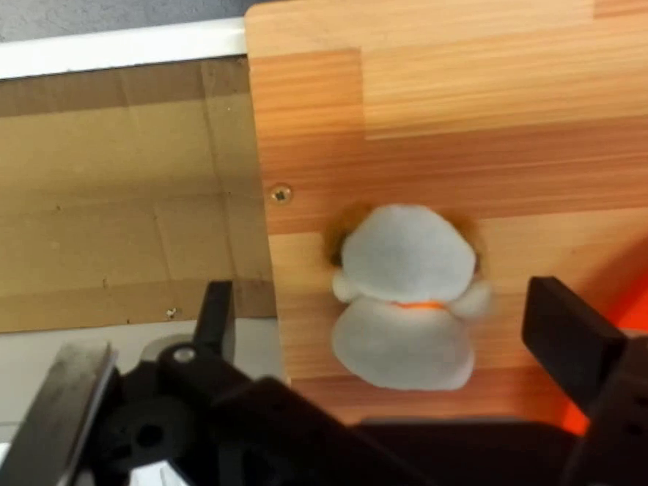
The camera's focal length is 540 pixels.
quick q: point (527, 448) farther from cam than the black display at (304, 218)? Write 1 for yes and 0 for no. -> not found
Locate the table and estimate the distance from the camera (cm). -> (519, 85), 17.5 cm
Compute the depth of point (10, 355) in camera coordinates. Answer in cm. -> around 29.9 cm
